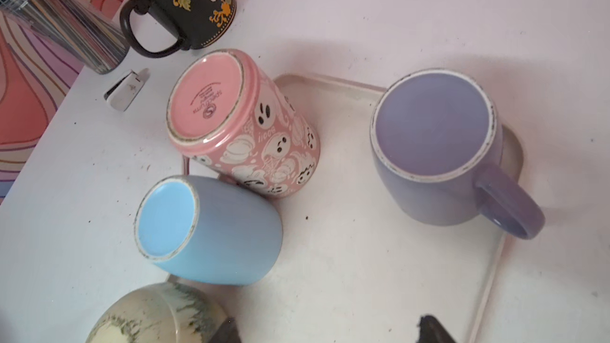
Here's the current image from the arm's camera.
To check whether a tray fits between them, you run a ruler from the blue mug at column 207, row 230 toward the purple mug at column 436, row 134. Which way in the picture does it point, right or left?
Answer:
right
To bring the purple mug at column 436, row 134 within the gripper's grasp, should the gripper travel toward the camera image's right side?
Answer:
yes
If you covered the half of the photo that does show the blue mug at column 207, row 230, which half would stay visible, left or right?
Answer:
right
